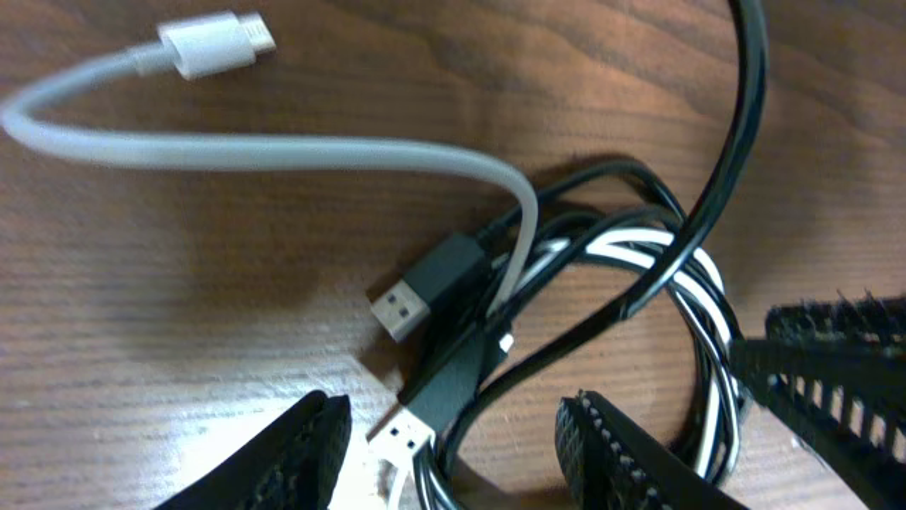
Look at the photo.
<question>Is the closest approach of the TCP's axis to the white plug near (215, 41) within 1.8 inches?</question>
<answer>No.</answer>
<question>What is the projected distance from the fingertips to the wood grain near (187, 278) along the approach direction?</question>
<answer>About 1 inch.</answer>
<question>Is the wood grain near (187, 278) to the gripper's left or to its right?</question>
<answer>Left.</answer>
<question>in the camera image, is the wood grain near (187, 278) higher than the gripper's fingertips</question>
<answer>Yes.</answer>
